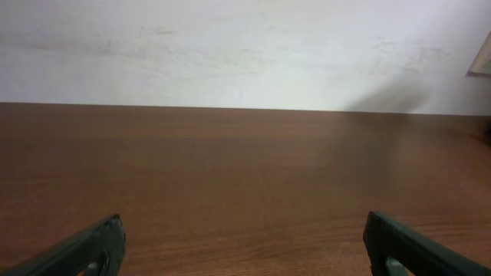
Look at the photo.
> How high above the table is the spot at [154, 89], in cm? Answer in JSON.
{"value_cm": 4.2}
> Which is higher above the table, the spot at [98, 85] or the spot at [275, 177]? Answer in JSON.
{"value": "spot at [98, 85]"}
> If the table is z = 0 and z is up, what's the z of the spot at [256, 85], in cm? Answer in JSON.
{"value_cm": 6.3}
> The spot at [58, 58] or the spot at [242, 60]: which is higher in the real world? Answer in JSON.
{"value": "spot at [242, 60]"}
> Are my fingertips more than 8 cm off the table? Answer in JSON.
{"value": true}
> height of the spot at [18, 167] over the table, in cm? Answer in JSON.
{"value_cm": 0.0}
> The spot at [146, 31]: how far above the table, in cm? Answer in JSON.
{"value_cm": 16.7}
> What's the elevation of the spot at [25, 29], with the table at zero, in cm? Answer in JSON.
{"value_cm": 15.1}
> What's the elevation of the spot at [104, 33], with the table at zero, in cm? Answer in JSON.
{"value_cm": 15.7}
